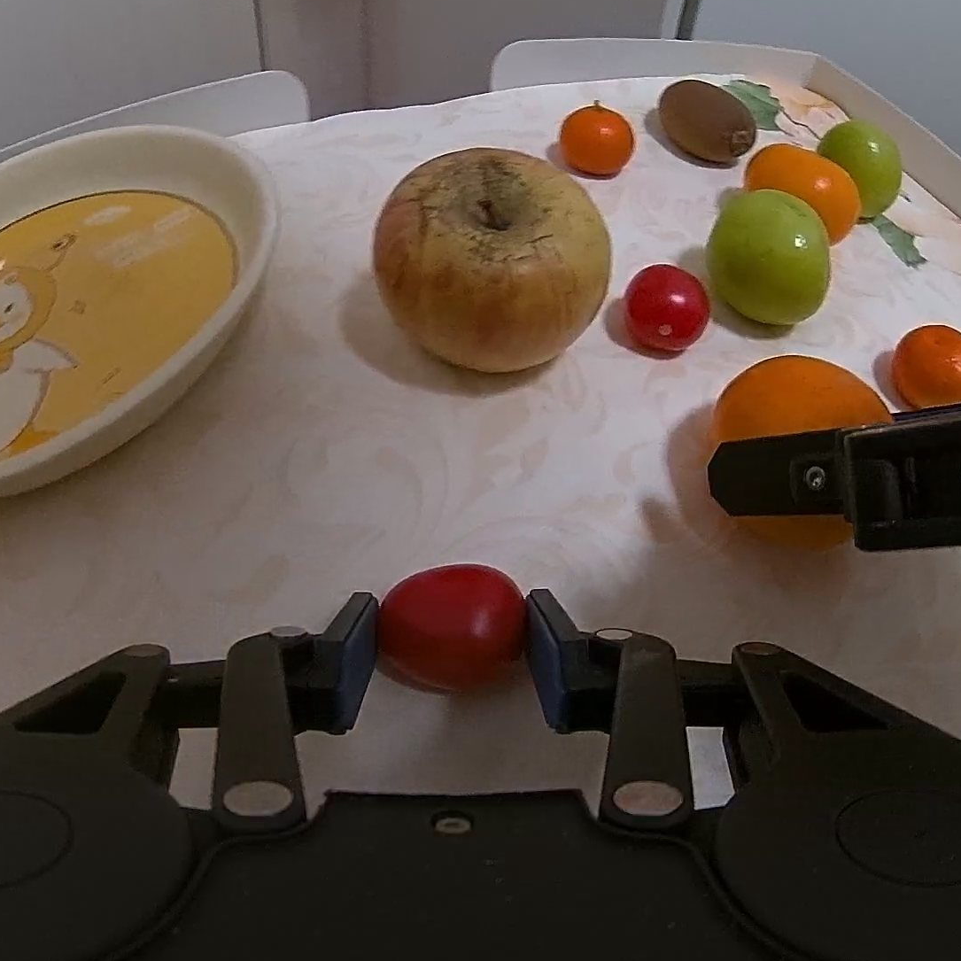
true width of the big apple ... 70 millimeters
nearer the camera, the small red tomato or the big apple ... The small red tomato
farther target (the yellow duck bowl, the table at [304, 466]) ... The yellow duck bowl
